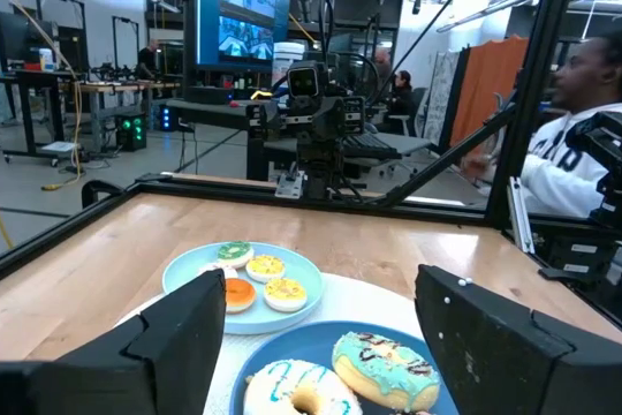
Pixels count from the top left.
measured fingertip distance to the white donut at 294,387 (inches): 7.3
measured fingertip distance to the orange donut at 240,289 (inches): 12.7
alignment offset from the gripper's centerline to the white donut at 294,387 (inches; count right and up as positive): (-0.1, -6.0)
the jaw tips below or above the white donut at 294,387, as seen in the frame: above
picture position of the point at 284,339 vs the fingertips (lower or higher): lower
